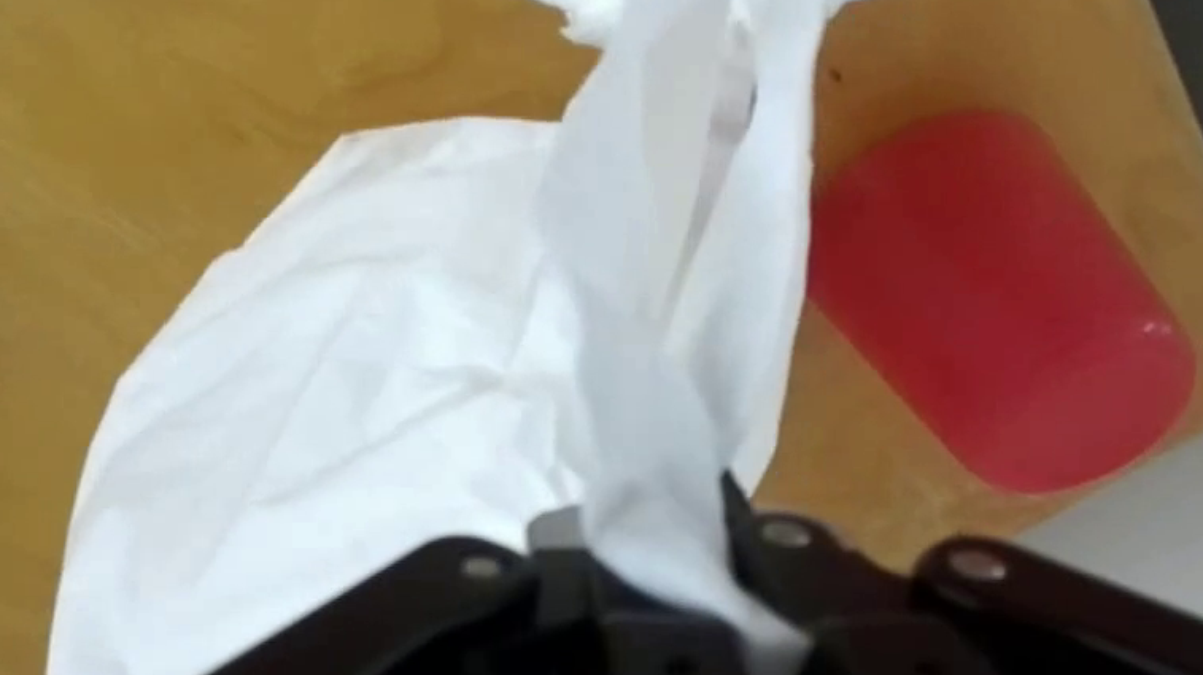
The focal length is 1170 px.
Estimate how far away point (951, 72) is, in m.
0.31
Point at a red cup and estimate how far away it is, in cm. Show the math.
Position in the image: (1000, 302)
Edges: (866, 151), (1144, 455)
Apparent span = √((1144 - 866)² + (455 - 151)²) = 412 px
Physical span ≈ 10.3 cm
Distance from the camera = focal length × physical span / apparent span = 1170 × 10.3 / 412 = 29.2 cm
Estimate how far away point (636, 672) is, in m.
0.10
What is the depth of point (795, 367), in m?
0.37
